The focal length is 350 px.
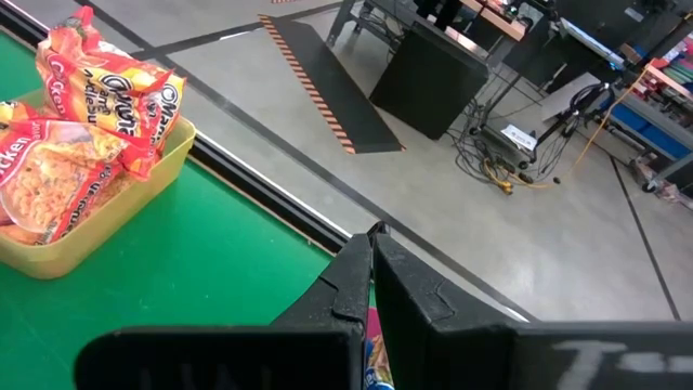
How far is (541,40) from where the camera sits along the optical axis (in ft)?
8.676

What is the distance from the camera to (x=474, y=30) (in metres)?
2.484

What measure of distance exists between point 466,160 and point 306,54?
1.446 metres

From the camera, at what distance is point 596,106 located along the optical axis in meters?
2.827

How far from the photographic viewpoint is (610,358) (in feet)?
0.119

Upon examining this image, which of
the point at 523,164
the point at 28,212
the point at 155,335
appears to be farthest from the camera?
the point at 523,164

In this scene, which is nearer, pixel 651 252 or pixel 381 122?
pixel 381 122

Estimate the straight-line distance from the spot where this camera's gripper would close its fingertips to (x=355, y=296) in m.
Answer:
0.042

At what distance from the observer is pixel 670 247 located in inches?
128.03

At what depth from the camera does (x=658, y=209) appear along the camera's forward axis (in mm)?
3796

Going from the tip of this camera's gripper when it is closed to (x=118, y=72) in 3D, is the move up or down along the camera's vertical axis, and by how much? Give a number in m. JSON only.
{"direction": "up", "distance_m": 0.121}

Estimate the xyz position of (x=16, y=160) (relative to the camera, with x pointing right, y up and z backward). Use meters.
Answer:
(-0.244, 0.023, -0.261)

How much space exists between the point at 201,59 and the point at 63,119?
2.038 m

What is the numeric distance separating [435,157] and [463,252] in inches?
31.24

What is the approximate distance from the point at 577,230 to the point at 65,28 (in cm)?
317.7

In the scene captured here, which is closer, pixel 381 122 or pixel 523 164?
pixel 381 122

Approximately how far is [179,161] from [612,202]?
4.060 meters

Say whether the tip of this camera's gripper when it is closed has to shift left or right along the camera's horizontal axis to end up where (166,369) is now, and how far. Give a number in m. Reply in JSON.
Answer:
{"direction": "left", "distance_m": 0.029}

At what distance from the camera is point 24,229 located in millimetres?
264

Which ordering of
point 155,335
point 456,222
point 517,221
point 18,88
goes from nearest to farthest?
point 155,335 < point 18,88 < point 456,222 < point 517,221

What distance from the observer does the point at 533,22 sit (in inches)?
101.22

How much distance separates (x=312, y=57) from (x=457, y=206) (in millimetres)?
1538

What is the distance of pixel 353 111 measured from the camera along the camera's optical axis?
2.426 m

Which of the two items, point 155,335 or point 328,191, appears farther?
point 328,191

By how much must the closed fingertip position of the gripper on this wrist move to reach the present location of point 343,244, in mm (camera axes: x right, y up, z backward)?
(-11, -44, -316)

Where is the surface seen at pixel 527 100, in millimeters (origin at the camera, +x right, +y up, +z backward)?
(1941, 968, -3707)

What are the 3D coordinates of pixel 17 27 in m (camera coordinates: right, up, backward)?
(-0.400, 0.201, -0.431)
